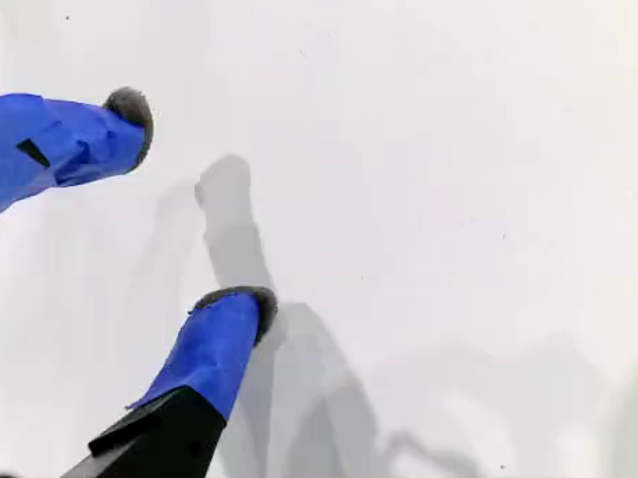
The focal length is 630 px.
Depth estimate for the point at column 596, row 179, please. Answer in inches. 5.2 inches
The point at column 609, row 100 is less than 4 inches from camera, true? no
From the point at column 548, row 175, how far is the point at column 506, row 156? Answer in inches. 0.4 inches
